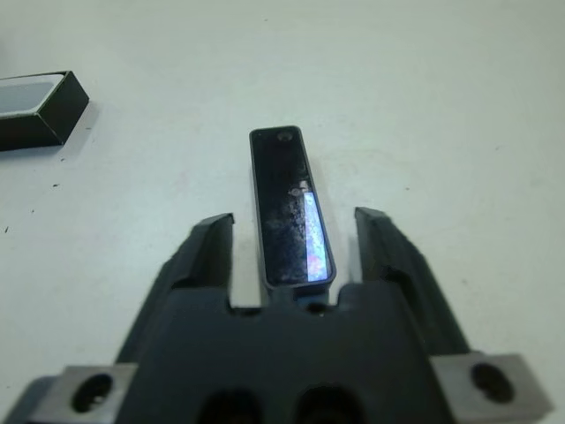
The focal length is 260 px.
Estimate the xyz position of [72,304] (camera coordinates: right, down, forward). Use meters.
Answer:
(-0.091, 0.032, 0.107)

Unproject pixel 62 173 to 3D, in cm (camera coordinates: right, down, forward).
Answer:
(-13.1, -3.0, 14.8)

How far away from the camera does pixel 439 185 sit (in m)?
0.14

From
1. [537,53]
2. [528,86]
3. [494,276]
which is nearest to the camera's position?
[494,276]

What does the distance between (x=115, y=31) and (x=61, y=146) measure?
0.17 meters

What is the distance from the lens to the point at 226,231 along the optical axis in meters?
0.10

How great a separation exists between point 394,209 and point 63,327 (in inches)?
6.10

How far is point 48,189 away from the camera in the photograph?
142 millimetres

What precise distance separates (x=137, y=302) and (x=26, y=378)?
45 mm

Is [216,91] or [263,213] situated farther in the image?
[216,91]

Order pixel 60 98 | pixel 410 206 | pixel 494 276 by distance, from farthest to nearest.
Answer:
1. pixel 60 98
2. pixel 410 206
3. pixel 494 276

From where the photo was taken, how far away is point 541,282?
11.4 cm

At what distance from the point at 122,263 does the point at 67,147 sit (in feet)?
0.33

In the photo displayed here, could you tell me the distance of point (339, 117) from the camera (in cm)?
17.3

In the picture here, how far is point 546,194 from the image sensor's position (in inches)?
5.50

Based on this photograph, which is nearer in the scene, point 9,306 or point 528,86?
point 9,306

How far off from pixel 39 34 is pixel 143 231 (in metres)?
0.31

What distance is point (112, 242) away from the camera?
0.12 metres

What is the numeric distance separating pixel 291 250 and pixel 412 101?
152 mm

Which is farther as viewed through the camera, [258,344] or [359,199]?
[359,199]

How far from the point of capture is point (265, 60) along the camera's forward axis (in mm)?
212

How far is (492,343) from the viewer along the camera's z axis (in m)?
0.10

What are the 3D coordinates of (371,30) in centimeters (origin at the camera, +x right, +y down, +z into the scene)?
(7.4, -18.0, 23.9)
